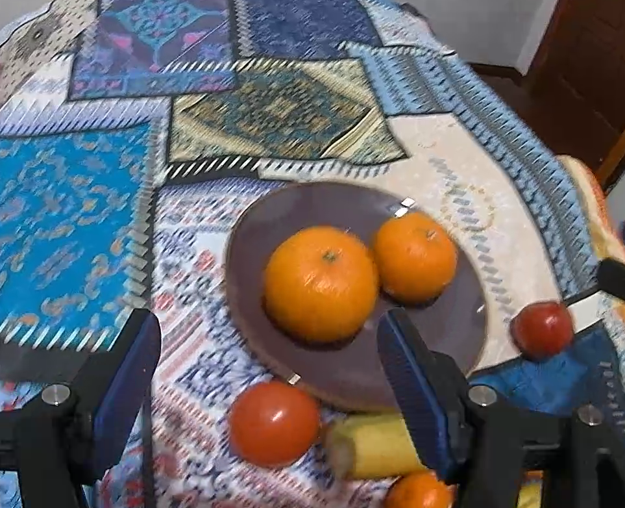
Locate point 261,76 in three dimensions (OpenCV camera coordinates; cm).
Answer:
(-5.7, -20.7, 43.3)

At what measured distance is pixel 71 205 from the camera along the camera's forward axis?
0.900 ft

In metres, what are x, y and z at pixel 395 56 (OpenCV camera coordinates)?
(0.121, -0.269, 0.496)

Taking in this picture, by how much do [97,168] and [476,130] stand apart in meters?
0.41

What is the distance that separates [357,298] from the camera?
0.721ft

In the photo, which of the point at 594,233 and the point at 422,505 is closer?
the point at 422,505

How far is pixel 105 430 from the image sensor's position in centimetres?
6.8

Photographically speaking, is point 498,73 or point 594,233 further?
point 498,73

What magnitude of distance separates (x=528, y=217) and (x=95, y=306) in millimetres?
369

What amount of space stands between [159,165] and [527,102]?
7.425 ft

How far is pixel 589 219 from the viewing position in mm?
354

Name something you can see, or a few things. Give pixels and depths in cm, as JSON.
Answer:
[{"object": "banana", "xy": [368, 447], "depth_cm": 17.8}, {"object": "brown plate", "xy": [465, 333], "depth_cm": 26.6}, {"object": "small orange", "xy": [418, 500], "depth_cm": 17.3}, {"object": "red tomato", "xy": [274, 422], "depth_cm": 17.4}]

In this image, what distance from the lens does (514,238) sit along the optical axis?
1.091 ft

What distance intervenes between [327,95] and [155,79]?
0.20 m

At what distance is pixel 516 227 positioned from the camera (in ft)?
1.11

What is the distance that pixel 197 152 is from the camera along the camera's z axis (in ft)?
1.12

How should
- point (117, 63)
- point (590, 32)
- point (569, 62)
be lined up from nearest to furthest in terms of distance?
1. point (117, 63)
2. point (590, 32)
3. point (569, 62)

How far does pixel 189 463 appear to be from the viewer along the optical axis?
181mm
